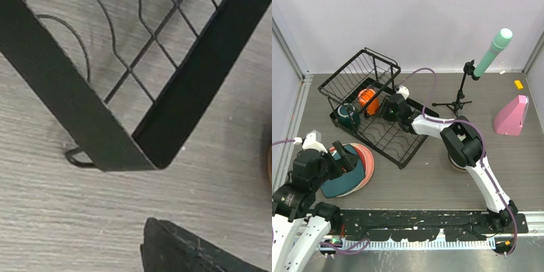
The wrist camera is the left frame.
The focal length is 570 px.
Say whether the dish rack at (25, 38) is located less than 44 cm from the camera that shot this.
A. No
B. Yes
B
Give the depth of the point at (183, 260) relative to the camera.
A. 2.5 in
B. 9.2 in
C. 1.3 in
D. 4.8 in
D
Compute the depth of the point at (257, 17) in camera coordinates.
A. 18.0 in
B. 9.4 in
A
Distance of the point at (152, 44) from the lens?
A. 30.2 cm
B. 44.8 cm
B
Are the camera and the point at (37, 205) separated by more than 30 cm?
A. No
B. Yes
B
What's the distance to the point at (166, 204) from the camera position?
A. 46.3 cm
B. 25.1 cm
A
